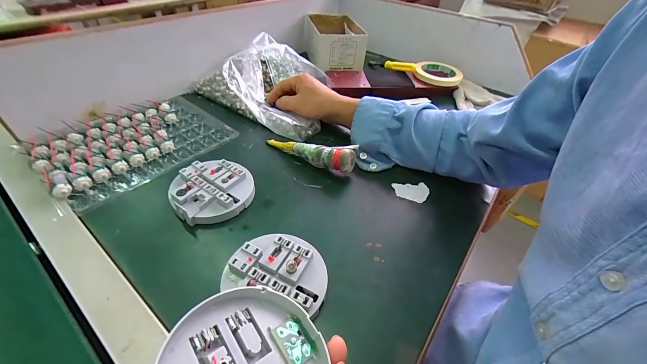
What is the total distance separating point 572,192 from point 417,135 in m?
0.214

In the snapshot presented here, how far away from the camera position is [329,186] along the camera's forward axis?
0.398 metres

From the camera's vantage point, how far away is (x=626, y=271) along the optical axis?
15.0 centimetres

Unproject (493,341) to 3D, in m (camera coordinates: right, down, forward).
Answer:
(0.171, 0.160, 0.276)

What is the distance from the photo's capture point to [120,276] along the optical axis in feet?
0.910

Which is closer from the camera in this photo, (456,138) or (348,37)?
(456,138)

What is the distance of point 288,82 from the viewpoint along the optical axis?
1.635 feet

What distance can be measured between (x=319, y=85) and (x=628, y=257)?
1.377 feet

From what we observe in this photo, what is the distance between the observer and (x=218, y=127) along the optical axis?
46.6 cm

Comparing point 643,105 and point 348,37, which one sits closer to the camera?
point 643,105

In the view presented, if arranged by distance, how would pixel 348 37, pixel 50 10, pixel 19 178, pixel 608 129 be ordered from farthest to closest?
pixel 50 10 → pixel 348 37 → pixel 19 178 → pixel 608 129

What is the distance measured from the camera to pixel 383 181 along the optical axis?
1.361 ft

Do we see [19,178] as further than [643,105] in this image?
Yes

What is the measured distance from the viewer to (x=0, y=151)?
385 millimetres

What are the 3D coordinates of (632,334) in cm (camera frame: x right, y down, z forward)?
(15.7, 7.8, 14.0)

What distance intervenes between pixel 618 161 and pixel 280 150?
37.9cm

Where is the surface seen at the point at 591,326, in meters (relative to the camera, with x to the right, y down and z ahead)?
(0.158, 0.085, 0.162)

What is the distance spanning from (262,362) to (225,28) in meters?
0.648

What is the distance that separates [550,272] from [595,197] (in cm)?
7.7

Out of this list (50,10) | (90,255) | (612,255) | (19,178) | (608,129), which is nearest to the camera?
(612,255)

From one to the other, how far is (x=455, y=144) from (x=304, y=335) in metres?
0.313

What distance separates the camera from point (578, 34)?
119.0 cm

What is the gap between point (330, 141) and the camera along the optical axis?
0.480 m
